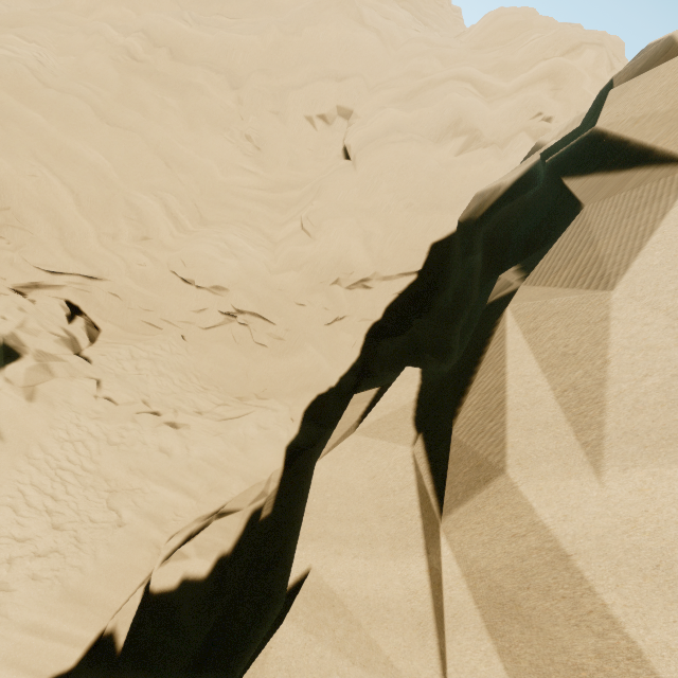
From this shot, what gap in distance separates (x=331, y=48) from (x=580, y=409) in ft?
51.9

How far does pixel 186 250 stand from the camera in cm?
1207

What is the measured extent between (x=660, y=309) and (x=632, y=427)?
24.5 inches

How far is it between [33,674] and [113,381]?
692 cm

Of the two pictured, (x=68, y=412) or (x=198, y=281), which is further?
(x=198, y=281)

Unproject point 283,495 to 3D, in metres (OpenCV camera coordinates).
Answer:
(-1.50, 4.21, 9.14)

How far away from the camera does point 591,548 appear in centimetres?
126

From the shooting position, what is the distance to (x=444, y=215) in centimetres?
1081

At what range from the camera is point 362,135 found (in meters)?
11.8

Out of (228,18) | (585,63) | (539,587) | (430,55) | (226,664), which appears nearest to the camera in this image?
(539,587)

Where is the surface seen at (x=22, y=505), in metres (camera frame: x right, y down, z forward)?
(-7.38, 3.90, 7.91)

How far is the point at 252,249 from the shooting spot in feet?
41.5

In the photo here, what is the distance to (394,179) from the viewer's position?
35.5ft

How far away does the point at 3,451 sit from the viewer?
324 inches

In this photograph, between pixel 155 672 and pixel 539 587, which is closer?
pixel 539 587

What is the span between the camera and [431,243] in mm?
11062

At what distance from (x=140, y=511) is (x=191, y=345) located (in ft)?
20.1

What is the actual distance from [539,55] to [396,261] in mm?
8202

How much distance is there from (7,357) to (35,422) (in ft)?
6.50

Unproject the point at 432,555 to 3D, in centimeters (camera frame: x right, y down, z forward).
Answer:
(55, 128, 200)

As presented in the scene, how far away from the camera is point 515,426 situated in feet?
5.62

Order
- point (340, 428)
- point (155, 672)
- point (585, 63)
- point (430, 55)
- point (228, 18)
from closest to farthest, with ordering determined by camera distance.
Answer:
point (340, 428)
point (155, 672)
point (585, 63)
point (430, 55)
point (228, 18)

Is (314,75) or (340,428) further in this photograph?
(314,75)
